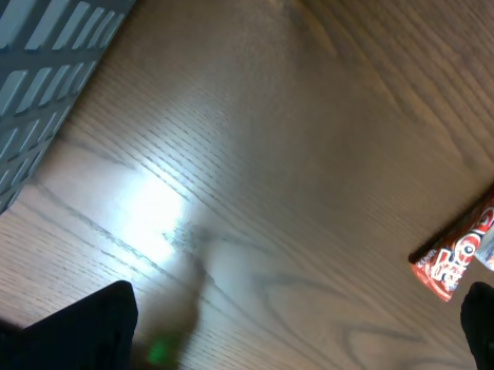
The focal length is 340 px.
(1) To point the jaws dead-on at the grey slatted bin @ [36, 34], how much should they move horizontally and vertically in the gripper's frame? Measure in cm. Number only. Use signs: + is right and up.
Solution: -11.5, 6.5
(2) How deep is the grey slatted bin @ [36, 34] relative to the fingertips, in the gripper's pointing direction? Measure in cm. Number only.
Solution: 9.2
